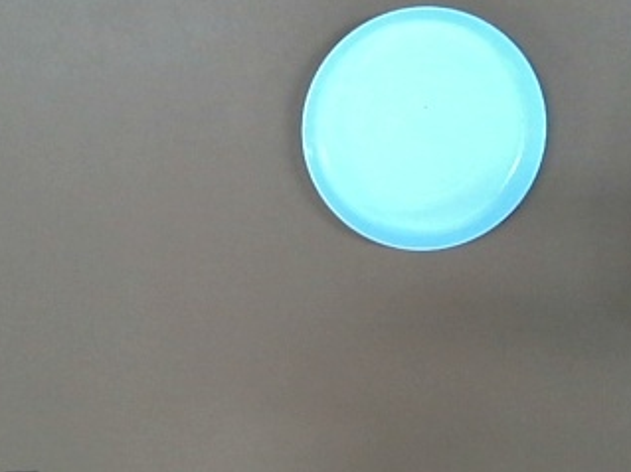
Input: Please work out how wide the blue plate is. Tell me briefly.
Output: I'd estimate 184 millimeters.
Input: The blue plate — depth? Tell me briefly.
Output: Somewhere near 593 millimeters.
